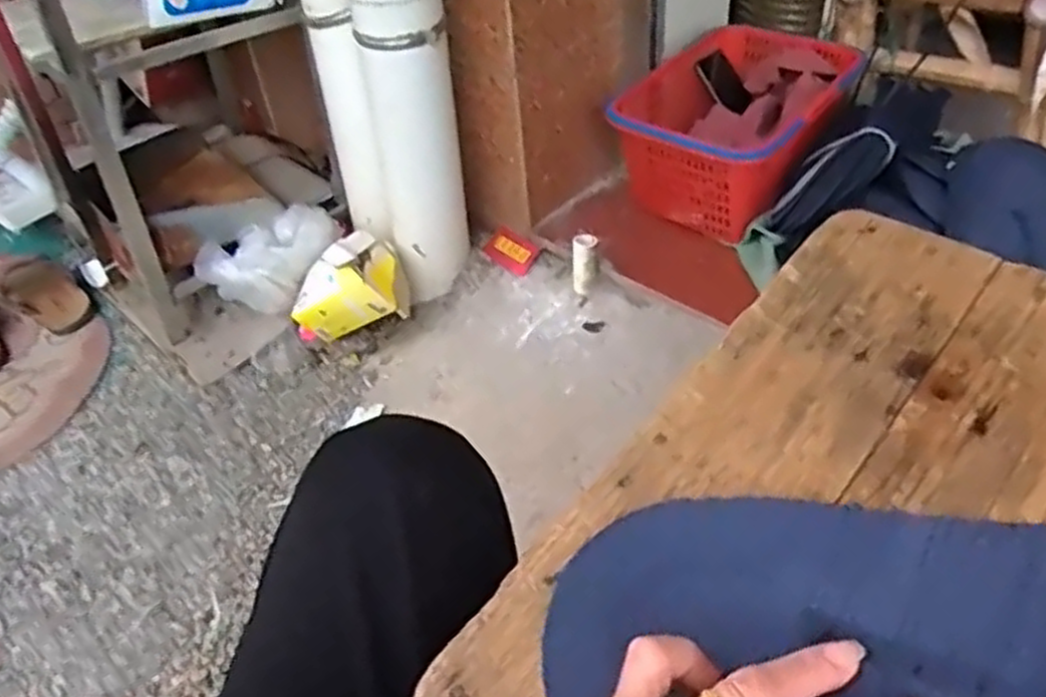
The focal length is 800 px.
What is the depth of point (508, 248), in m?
1.148
